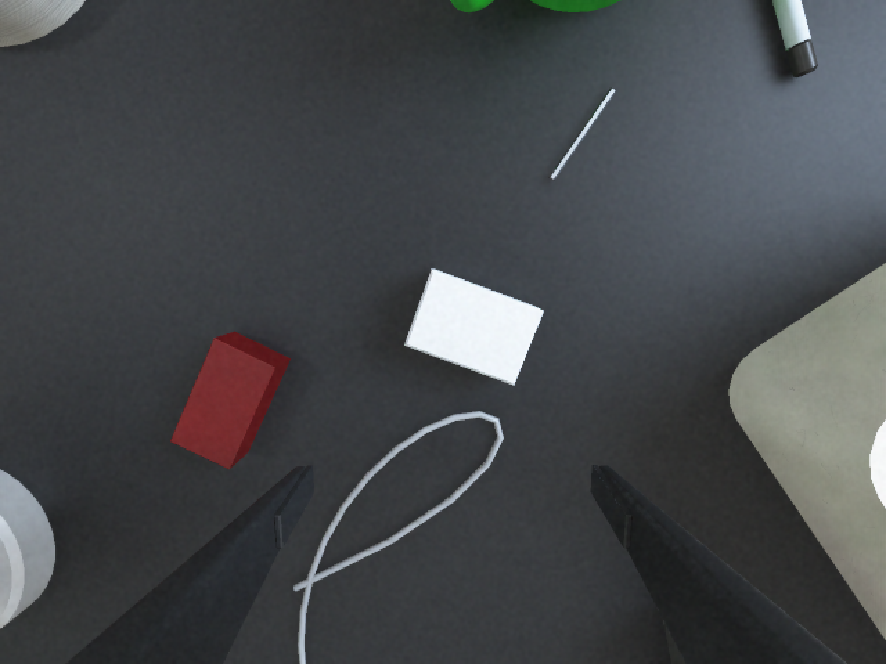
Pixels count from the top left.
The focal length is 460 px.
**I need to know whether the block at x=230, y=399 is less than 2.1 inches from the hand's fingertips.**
No

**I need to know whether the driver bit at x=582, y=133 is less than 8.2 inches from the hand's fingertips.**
Yes

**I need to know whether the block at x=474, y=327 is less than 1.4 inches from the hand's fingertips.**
No

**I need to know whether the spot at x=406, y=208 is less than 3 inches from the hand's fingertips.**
No

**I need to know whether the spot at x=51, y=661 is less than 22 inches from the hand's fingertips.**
Yes

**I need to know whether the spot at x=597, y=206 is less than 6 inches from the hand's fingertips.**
Yes

